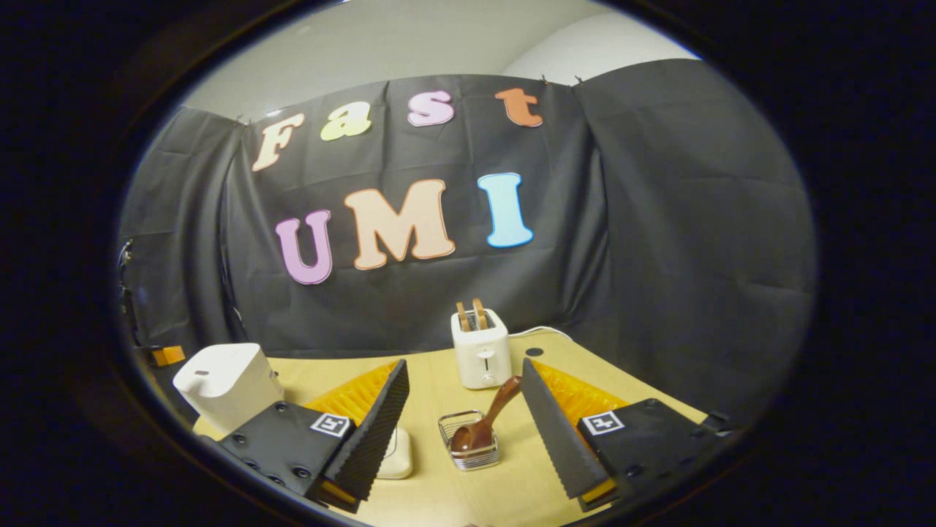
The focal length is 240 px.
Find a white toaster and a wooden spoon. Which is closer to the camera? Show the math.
White toaster: pixel (482, 352), depth ≈ 50.1 cm
Wooden spoon: pixel (472, 436), depth ≈ 26.8 cm
Comparison: 26.8 < 50.1
Closer to the camera: wooden spoon
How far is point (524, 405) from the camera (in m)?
0.440
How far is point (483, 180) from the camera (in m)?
0.863
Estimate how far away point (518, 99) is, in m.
0.807
